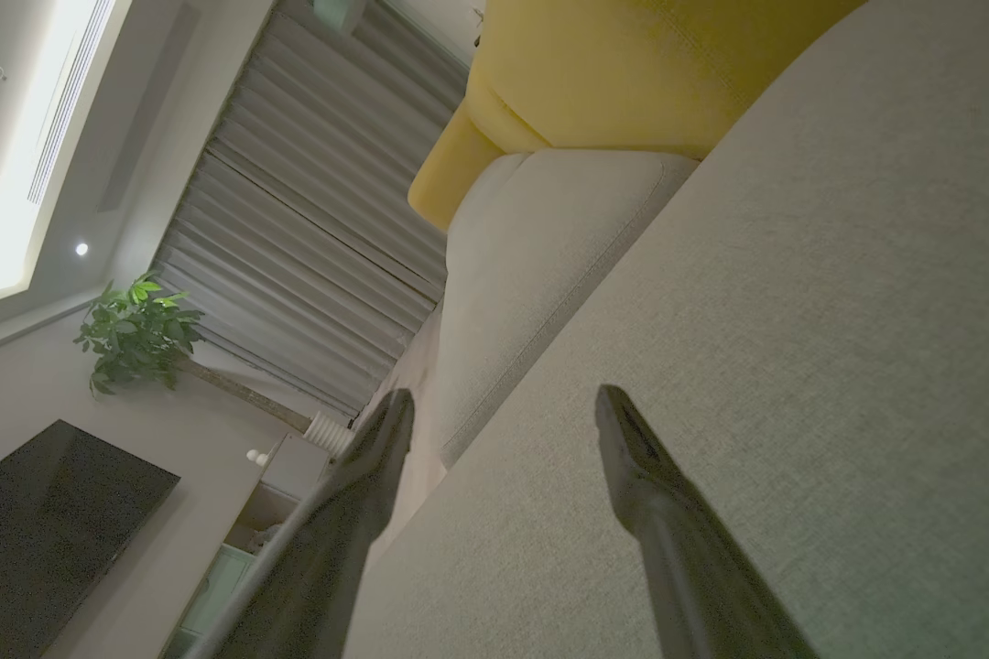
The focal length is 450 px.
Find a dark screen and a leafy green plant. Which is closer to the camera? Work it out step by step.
Dark screen: pixel (23, 530), depth ~ 190.9 cm
Leafy green plant: pixel (136, 330), depth ~ 289.0 cm
Depths: 190.9 < 289.0
Closer: dark screen
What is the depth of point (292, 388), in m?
4.004
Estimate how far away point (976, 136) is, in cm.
17.4
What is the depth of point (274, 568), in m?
0.064
